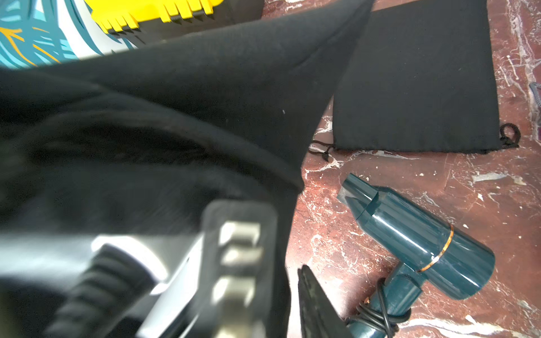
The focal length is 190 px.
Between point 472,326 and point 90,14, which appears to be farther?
point 90,14

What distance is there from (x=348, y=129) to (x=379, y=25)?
0.192 metres

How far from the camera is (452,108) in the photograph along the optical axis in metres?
0.267

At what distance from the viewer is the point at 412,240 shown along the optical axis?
0.213m

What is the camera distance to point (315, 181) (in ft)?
1.070

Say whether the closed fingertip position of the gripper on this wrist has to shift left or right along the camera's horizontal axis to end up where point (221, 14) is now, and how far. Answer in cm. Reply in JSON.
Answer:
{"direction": "left", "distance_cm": 7.8}

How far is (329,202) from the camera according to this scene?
311 millimetres

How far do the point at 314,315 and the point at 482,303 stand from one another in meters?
0.308

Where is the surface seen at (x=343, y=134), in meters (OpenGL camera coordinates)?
(0.128, 0.050, -0.314)

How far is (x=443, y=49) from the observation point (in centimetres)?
28.8

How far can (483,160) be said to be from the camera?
0.252 meters

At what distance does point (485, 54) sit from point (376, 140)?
0.582ft

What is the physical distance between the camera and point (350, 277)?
279mm

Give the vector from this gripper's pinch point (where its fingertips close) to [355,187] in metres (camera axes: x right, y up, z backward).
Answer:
(0.114, 0.026, -0.147)

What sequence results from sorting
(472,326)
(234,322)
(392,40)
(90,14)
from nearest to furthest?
(234,322), (472,326), (392,40), (90,14)

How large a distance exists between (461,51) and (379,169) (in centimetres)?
19.8

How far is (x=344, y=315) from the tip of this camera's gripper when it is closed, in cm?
25.7

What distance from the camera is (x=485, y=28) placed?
27.4 cm

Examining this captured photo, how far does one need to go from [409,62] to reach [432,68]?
0.109 ft

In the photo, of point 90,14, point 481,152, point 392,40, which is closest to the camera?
point 481,152

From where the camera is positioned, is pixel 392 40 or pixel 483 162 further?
pixel 392 40

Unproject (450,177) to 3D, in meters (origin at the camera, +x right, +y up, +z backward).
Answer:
(0.255, -0.015, -0.261)

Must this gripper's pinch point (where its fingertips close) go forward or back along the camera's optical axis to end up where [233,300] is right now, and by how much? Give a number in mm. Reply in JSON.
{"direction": "back", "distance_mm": 30}

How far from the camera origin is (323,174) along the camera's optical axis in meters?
0.323

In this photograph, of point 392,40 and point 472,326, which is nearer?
point 472,326

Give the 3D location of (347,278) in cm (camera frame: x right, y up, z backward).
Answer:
(12.0, -15.5, -28.0)

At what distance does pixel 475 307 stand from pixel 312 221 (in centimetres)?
20.8
